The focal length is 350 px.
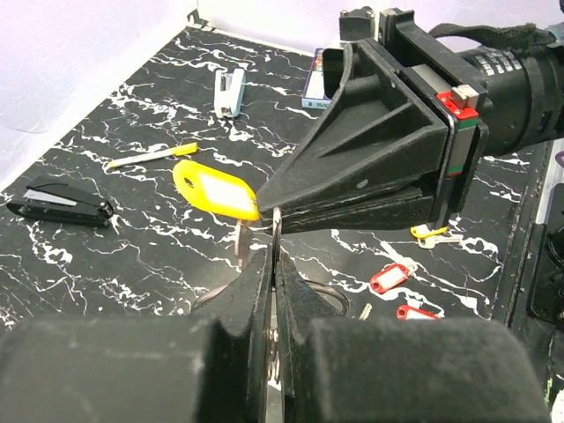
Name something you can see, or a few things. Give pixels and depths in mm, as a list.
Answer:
- yellow-tagged key [216, 189]: 135 mm

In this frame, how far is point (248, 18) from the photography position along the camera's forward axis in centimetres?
73.1

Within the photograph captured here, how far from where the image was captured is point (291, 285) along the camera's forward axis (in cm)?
10.1

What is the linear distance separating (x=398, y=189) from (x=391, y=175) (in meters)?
0.02

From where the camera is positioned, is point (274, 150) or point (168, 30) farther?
point (168, 30)

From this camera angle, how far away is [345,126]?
0.17 meters

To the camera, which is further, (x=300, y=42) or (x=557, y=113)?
(x=300, y=42)

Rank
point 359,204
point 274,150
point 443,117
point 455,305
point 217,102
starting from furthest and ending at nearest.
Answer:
point 217,102
point 274,150
point 455,305
point 359,204
point 443,117

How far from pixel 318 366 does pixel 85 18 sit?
727mm

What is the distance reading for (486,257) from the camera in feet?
1.37

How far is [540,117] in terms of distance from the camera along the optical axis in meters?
0.16

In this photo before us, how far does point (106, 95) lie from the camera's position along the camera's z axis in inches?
25.61

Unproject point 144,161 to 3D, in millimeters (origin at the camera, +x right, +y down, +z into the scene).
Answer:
(-209, -83, 551)

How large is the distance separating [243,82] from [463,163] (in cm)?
52.9

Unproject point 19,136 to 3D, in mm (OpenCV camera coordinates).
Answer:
(-416, -126, 555)

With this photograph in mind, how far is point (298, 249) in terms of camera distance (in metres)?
0.45

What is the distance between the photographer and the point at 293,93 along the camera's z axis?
1.990ft

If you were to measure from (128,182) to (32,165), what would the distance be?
187 millimetres
